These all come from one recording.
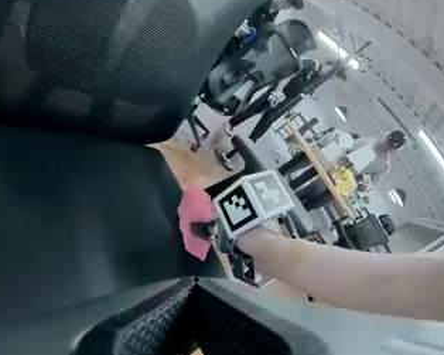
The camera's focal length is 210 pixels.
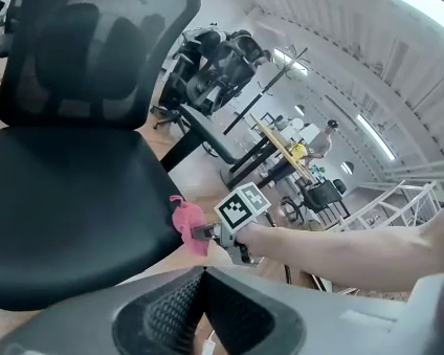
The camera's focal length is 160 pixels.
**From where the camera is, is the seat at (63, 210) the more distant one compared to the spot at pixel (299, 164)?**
no

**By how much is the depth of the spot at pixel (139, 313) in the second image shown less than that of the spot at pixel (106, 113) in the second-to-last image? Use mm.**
324 mm

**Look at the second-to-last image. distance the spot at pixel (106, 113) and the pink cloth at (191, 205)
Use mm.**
249 mm

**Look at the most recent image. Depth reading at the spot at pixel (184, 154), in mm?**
475 mm

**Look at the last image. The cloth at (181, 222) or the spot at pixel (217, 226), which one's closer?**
the spot at pixel (217, 226)

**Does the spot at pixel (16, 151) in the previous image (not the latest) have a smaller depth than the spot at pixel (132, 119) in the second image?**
yes

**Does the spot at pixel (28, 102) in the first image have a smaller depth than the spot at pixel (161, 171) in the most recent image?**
yes

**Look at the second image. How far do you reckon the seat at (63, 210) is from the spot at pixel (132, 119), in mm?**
377 mm

